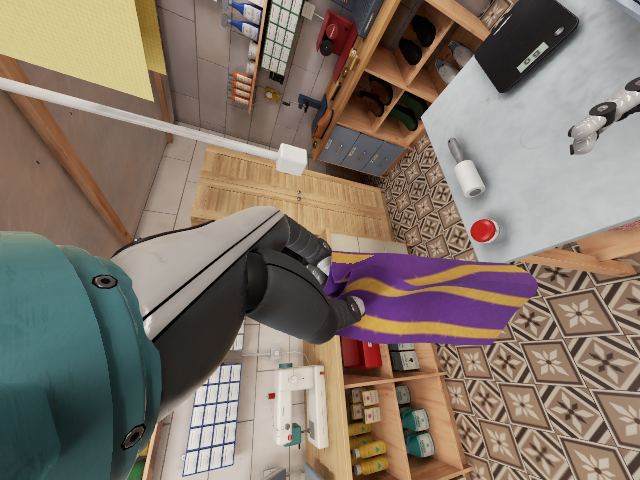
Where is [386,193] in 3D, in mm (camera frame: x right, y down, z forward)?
(734, -513, 2495)

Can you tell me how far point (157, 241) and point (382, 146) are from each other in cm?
230.4

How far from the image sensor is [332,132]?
1938 millimetres

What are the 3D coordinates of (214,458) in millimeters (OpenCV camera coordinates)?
(-582, 1205, 1246)

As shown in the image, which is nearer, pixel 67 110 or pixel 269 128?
pixel 67 110

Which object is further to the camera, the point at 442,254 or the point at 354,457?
the point at 442,254

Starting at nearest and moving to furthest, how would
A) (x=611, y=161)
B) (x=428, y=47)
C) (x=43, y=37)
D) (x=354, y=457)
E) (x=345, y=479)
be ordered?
(x=43, y=37) < (x=611, y=161) < (x=345, y=479) < (x=354, y=457) < (x=428, y=47)

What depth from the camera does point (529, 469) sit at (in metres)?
1.141

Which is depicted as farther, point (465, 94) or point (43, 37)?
point (465, 94)

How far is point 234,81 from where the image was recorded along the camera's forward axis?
6.307ft

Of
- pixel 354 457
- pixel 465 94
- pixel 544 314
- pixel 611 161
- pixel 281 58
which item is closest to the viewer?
pixel 611 161

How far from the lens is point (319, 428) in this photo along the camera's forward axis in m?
1.272

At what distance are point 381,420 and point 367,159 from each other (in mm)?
2116

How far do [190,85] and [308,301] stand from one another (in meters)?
2.657

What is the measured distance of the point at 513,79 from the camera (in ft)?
1.972

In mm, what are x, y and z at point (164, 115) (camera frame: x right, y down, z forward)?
(-1323, -1059, 1923)

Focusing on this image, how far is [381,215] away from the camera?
229.6 cm

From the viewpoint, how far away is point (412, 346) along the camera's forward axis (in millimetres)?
1761

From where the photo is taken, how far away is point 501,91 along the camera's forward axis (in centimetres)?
62.6

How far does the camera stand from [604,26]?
46.9 centimetres

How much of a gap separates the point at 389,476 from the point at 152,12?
2.046 meters

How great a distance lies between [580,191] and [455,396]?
160.9 centimetres

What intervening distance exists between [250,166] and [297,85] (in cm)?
89.5
